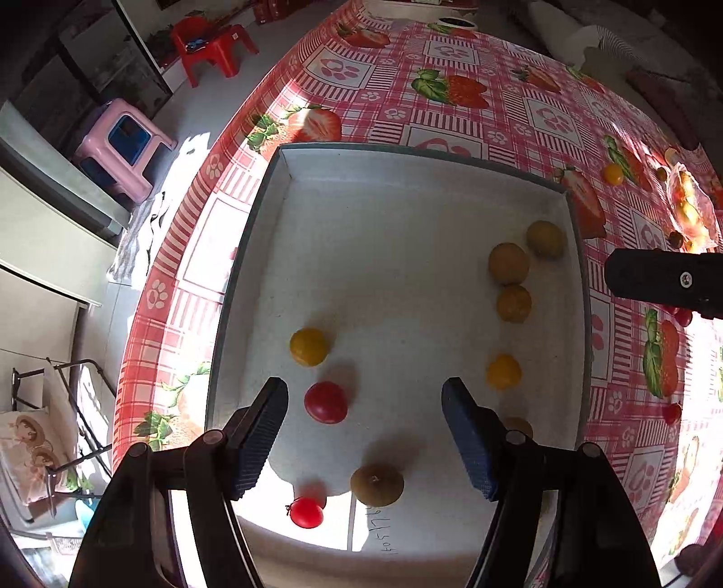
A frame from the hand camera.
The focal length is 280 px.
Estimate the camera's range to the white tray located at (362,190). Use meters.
0.185 meters
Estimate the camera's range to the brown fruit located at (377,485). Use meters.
0.120 meters
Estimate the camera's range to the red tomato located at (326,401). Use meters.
0.137 meters
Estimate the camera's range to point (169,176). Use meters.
0.932 meters
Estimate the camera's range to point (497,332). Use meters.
0.158 meters
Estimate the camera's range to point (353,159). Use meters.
0.169 meters
